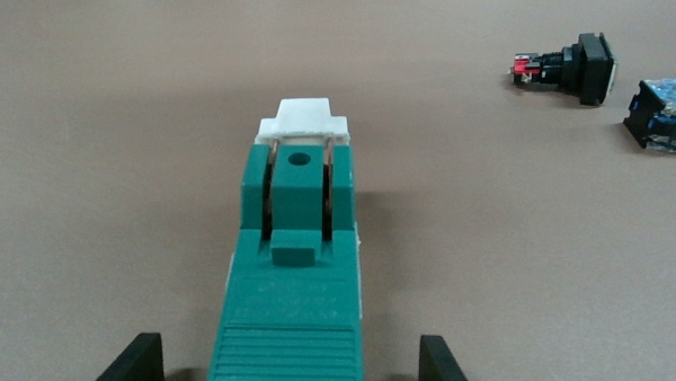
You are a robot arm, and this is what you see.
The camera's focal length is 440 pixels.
How distant is the black push-button from the gripper fingertips? A rough figure will do.
0.28 metres
I need to point straight at the green load switch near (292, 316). How much left/right, how much up/down? A rough figure will do.
0.00 metres right, then 0.03 metres up
Report the depth value at the green load switch. A rough figure will do.
0.13 metres
